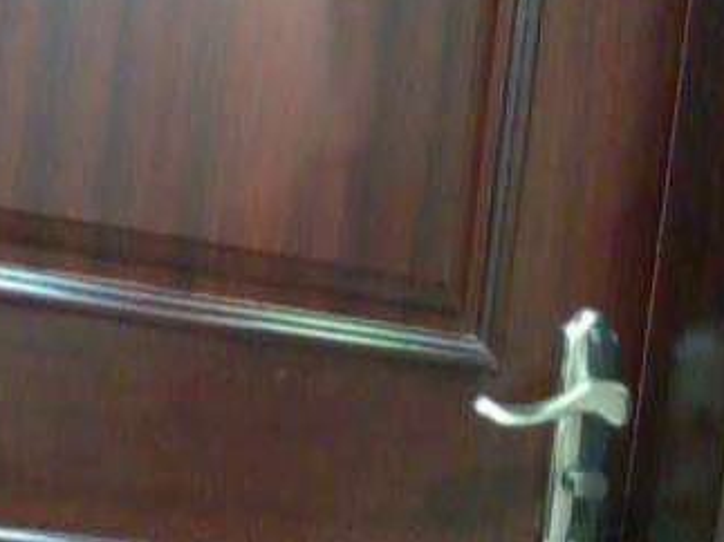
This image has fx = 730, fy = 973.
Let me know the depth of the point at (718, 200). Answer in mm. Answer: 552 mm
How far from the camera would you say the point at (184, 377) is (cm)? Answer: 53.0 cm
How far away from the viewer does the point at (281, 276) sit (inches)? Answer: 21.5 in
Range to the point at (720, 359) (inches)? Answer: 20.9 in
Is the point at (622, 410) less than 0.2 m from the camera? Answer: Nope
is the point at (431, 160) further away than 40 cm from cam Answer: Yep
